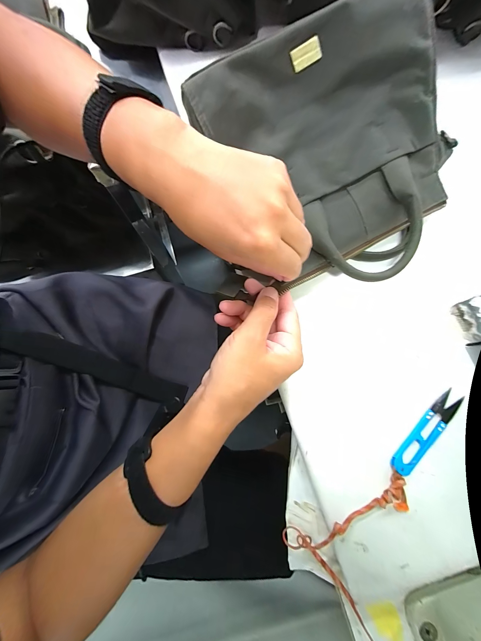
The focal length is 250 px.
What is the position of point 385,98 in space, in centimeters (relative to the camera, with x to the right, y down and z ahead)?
(14.5, -22.2, 24.7)

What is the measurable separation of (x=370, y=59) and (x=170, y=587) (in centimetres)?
90.0

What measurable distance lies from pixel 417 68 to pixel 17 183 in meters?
0.59

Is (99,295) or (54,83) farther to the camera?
(99,295)

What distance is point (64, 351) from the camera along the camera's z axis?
31.6 cm

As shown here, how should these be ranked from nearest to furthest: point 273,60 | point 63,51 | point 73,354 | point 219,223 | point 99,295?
point 219,223 < point 63,51 < point 273,60 < point 73,354 < point 99,295

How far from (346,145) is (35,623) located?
0.50 meters

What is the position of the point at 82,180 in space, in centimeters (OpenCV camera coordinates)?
(-31.8, -28.1, 49.7)

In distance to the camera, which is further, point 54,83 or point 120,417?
point 120,417

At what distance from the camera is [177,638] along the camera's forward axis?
418mm

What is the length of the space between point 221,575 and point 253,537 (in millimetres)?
70

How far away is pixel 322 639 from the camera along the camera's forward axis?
1.286 feet

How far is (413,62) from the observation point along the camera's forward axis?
23.8 centimetres

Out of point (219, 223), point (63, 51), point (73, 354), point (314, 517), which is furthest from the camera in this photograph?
point (73, 354)

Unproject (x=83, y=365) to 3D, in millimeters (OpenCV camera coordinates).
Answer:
(-208, 60, 327)

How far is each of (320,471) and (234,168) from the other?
0.27m

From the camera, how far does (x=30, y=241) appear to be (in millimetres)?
548

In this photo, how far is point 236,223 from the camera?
16.6 cm

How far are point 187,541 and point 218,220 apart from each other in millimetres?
409

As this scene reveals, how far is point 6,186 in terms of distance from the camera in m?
0.42

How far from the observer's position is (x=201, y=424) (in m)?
0.20

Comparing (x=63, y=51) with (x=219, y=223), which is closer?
(x=219, y=223)

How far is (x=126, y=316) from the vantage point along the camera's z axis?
375mm
